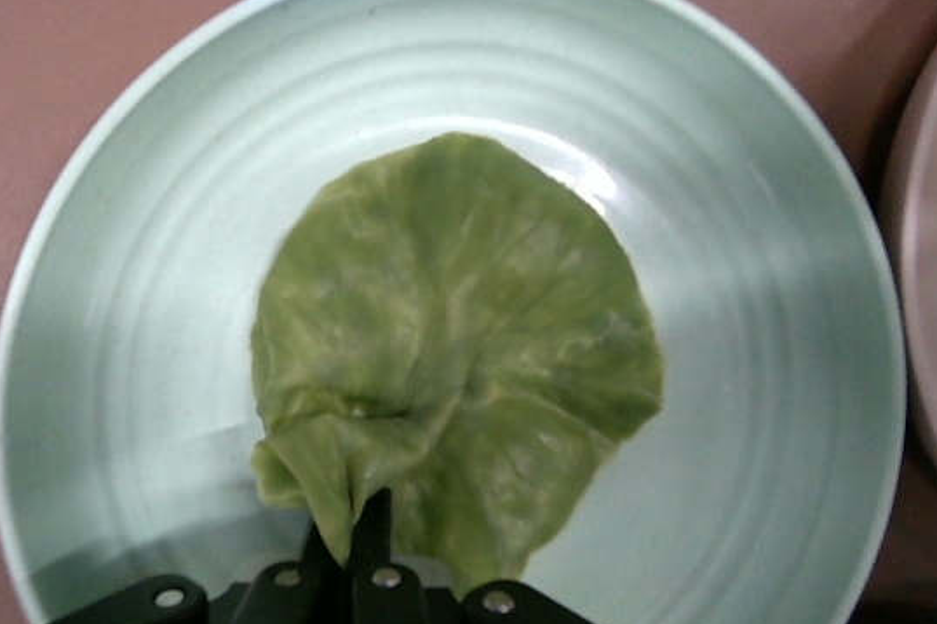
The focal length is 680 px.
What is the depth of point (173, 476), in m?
0.152
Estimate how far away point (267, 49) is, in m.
0.138
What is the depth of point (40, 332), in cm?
13.8
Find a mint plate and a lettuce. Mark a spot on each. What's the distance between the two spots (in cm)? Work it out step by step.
Mint plate: pixel (148, 389), depth ≈ 15.0 cm
Lettuce: pixel (451, 358), depth ≈ 14.6 cm
Difference across the image ≈ 6.7 cm
Depth difference = 15.0 − 14.6 = 0.4 cm
Distance = √(difference across the image² + depth difference²) = √(6.7² + 0.4²) = 6.7 cm
